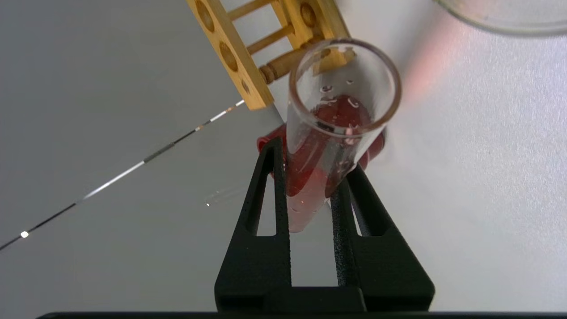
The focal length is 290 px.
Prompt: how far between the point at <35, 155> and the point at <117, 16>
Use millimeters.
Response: 198 millimeters

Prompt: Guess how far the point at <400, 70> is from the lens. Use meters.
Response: 0.199 meters

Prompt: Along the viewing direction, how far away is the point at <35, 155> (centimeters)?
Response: 34.4 centimeters

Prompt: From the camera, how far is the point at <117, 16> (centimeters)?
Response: 35.2 centimeters

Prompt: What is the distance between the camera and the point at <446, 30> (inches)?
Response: 6.2 inches

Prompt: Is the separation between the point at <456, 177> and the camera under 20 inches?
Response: yep

